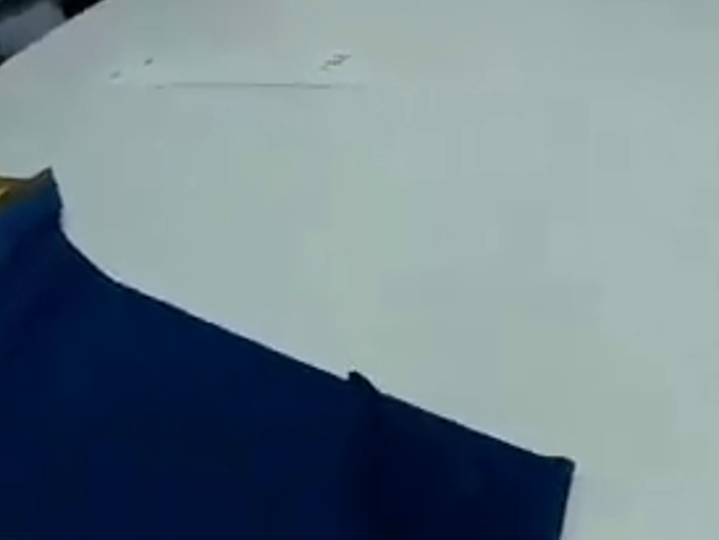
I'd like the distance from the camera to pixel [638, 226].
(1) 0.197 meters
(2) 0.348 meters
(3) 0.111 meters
1

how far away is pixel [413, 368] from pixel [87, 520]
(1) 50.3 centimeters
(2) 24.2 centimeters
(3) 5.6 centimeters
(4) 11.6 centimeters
4

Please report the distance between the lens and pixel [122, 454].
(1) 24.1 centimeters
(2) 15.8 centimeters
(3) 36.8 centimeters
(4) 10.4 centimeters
2

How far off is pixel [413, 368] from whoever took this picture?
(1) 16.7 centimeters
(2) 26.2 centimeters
1

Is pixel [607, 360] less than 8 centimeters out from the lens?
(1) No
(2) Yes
1

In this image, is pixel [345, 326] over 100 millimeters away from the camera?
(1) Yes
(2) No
1

